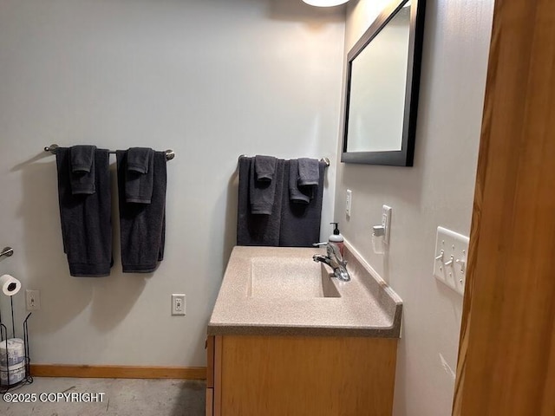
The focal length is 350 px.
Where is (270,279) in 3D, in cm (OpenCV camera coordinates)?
(-3, 32, 156)

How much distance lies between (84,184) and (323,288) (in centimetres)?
126

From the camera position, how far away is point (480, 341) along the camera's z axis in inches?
18.1

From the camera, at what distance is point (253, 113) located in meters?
1.88

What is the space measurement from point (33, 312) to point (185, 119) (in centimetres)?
136

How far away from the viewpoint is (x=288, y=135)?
6.23 ft

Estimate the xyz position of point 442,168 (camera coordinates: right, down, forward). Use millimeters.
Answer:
(364, -87, 779)

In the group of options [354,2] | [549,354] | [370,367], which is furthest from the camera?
[354,2]

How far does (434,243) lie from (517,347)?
14.7 inches

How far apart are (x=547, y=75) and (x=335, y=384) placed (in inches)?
33.6

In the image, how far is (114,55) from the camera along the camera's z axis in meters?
1.82

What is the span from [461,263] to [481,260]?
25cm

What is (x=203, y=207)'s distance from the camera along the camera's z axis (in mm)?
1926

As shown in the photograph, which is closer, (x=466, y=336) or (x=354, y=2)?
(x=466, y=336)

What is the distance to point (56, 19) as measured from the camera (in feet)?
5.86

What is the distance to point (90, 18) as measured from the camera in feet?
5.89

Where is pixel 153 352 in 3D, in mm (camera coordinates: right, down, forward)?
(-701, 819, 2008)

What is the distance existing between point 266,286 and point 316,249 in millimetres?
441

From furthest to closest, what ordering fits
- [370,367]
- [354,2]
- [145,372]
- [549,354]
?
[145,372] → [354,2] → [370,367] → [549,354]

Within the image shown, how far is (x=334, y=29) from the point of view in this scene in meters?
1.84

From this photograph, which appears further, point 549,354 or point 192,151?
point 192,151

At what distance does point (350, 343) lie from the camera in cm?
96

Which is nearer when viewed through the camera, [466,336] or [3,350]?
[466,336]
